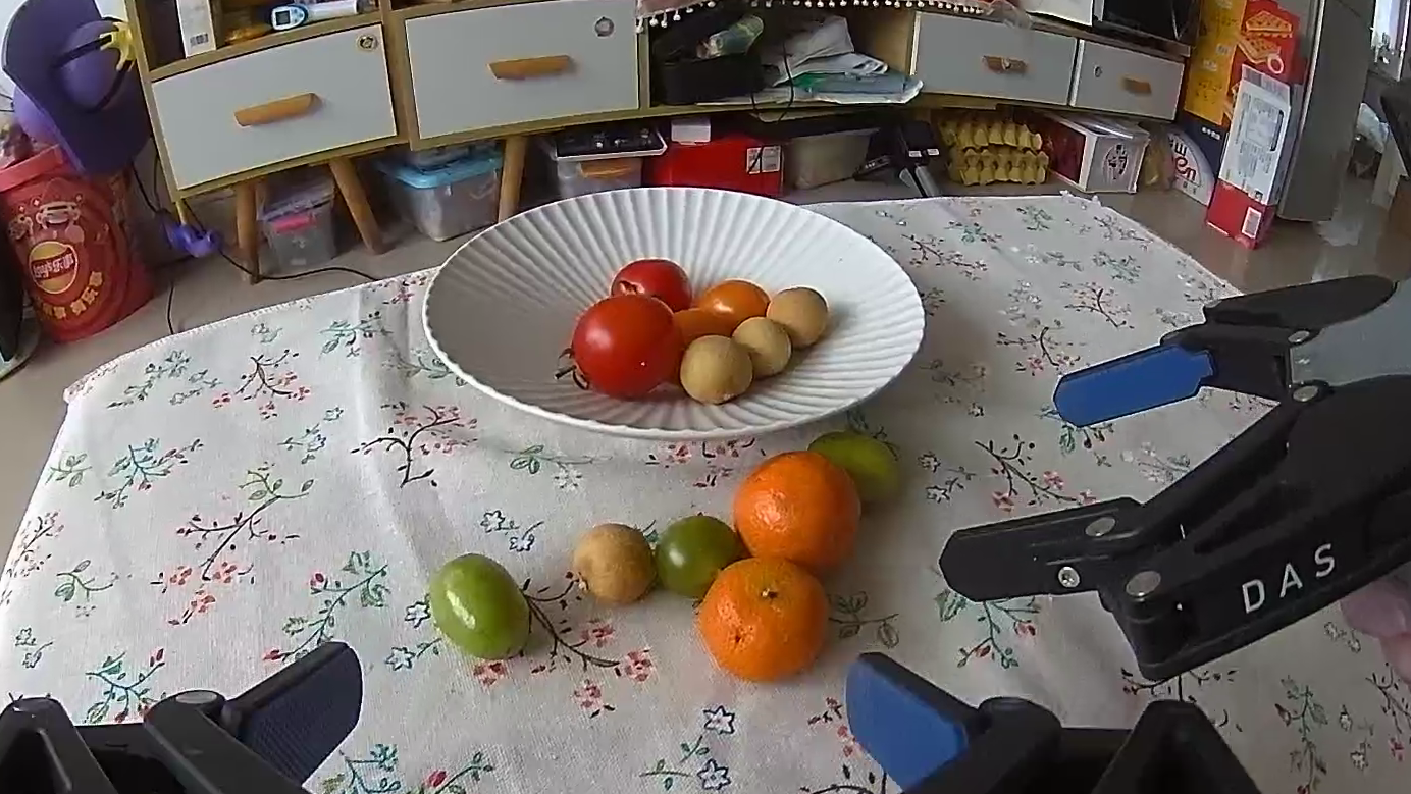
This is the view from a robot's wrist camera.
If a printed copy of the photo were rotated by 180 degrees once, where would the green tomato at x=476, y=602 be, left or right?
right

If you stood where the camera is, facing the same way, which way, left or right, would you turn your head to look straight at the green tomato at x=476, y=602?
left

